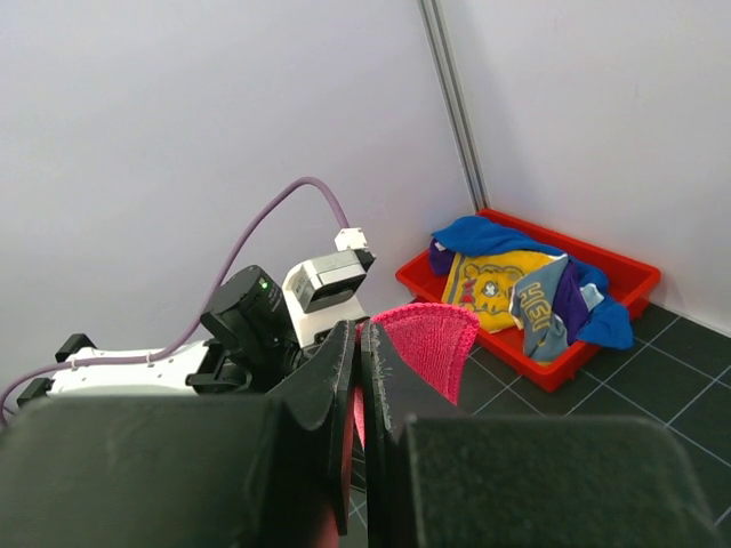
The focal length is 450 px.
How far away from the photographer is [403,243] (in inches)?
40.69

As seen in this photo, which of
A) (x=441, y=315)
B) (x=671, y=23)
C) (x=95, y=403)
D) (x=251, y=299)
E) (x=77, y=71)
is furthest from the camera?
(x=77, y=71)

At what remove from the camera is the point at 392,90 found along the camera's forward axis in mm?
877

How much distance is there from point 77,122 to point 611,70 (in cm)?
78.5

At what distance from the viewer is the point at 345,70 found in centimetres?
81.8

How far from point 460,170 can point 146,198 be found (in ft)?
2.169

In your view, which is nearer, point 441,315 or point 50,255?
point 441,315

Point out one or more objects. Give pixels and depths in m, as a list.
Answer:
- red bin (617, 280): 0.820 m

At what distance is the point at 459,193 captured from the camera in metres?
1.055

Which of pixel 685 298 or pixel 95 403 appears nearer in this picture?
pixel 95 403

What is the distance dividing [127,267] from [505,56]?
0.755 metres

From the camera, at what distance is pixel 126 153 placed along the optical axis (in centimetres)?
70.6

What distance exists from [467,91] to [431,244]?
33.4 centimetres

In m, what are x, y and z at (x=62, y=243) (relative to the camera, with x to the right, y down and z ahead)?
(-0.490, -0.048, 0.712)

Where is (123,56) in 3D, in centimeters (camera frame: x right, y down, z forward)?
(-36.2, -32.3, 65.8)

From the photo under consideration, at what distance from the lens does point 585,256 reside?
2.835 ft

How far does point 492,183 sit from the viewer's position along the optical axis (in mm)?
1018

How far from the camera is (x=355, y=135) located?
2.876ft
